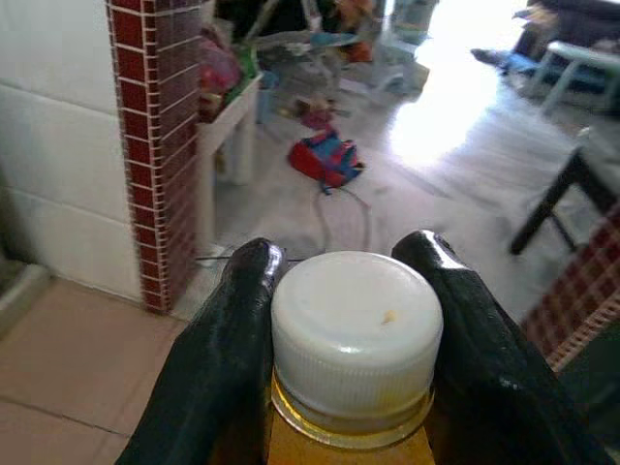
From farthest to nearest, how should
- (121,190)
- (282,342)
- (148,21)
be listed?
(121,190)
(148,21)
(282,342)

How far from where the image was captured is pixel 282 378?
0.064 m

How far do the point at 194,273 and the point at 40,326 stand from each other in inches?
13.66

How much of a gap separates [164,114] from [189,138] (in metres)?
0.129

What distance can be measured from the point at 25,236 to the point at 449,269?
1.054 meters

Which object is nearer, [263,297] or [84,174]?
[263,297]

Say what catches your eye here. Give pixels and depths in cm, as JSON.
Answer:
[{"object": "ribbed white plastic cap", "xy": [356, 334], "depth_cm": 5.8}]

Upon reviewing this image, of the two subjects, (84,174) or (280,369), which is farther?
(84,174)

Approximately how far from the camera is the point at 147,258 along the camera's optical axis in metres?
0.827

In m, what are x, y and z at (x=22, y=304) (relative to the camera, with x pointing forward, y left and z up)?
(0.867, 0.633, -0.167)

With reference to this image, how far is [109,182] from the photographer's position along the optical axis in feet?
2.410

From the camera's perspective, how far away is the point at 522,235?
1.318 meters

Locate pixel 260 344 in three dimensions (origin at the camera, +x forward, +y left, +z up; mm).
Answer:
(63, 8, -18)

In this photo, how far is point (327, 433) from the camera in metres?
0.065

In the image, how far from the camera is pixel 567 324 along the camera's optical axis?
0.798m

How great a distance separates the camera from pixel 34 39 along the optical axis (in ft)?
1.949

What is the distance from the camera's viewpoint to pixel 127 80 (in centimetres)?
58.7

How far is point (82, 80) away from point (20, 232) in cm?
47.4
